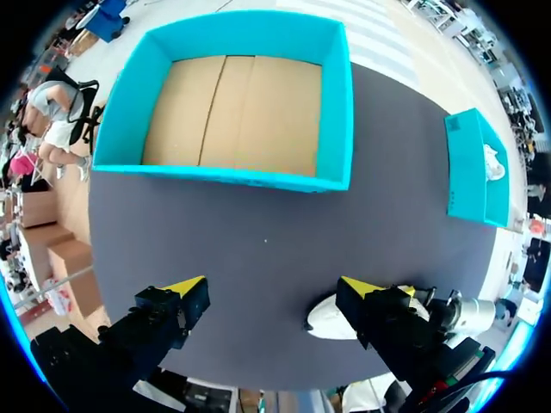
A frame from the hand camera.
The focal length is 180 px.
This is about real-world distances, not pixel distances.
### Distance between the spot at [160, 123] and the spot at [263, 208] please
28.7 cm.

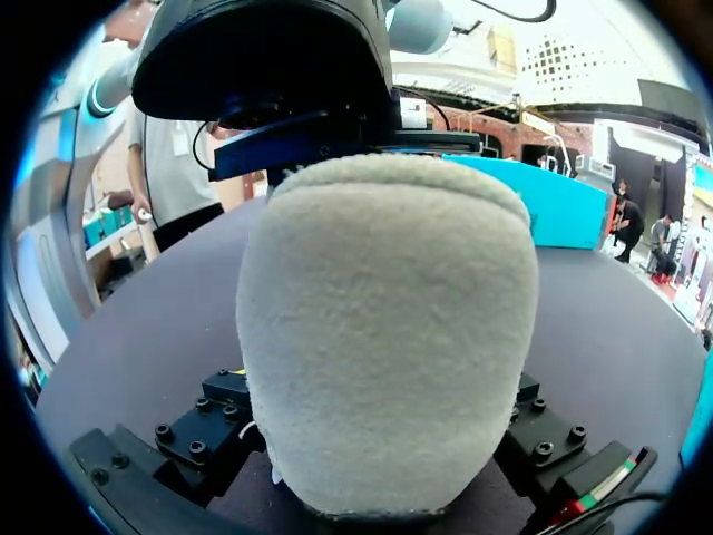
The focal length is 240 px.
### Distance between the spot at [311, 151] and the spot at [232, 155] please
4.4 cm.

